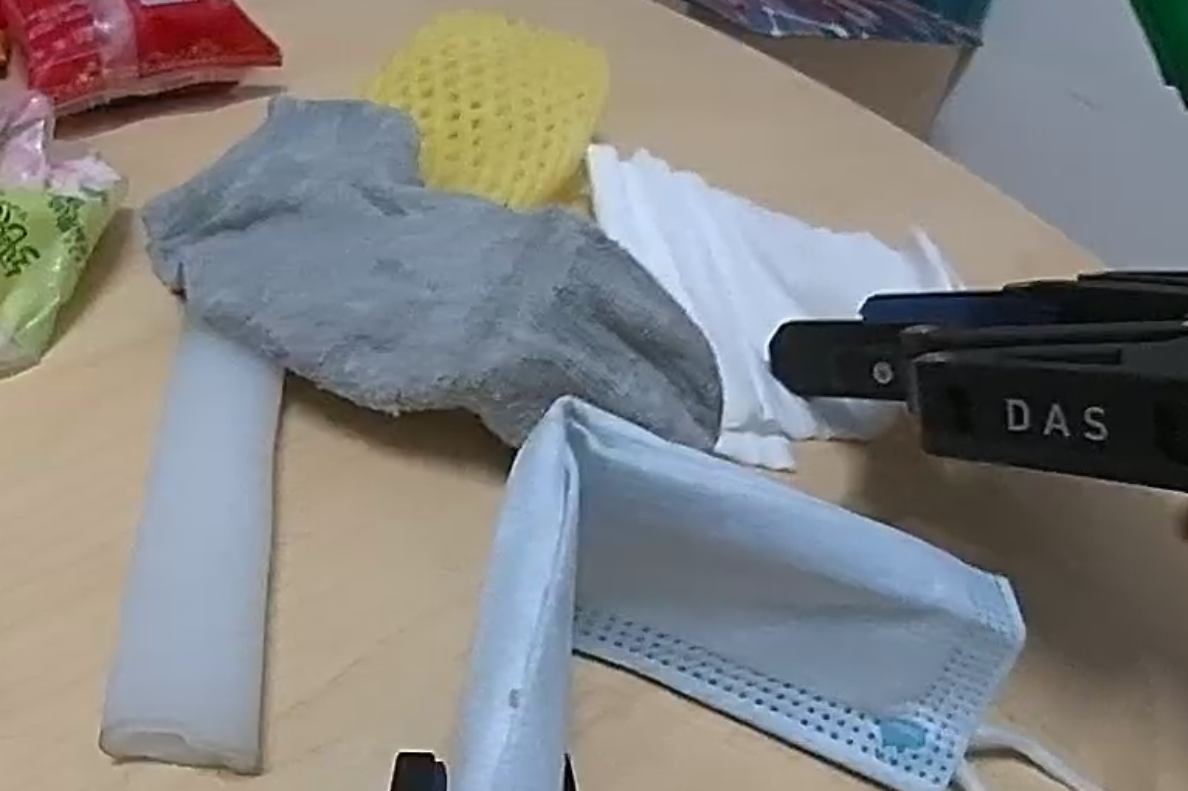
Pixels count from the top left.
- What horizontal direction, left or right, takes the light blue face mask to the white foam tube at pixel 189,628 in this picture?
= left
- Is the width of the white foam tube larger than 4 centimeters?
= No
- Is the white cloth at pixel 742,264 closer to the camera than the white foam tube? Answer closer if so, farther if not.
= farther
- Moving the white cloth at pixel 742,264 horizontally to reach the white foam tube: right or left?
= left
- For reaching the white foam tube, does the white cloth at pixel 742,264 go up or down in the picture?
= down
